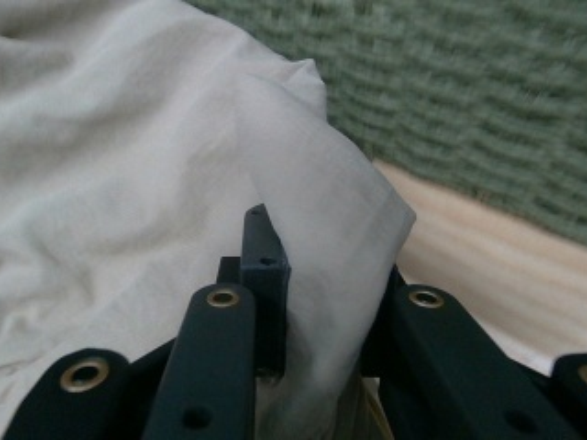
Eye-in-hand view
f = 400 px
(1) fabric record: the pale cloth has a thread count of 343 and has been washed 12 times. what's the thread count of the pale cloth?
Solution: the pale cloth has a thread count of 343.
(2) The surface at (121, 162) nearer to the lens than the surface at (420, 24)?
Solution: No.
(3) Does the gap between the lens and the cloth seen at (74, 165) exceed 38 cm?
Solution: No.
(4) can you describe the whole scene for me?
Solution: a black gripper with brass-colored rings at its joints is reaching in from the bottom, with a fold of pale, wrinkled fabric between its fingers. the fabric covers most of the left side. on the right there's a light wood-grain surface, with a green woven-looking textured material at the top.
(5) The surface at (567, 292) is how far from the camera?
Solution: 15.2 cm.
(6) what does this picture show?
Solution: it shows a black robot gripper with a fold of whitish cloth between its fingers, near a green textured material and a pale wood-look surface.
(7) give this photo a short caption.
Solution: gripper holding pale cloth
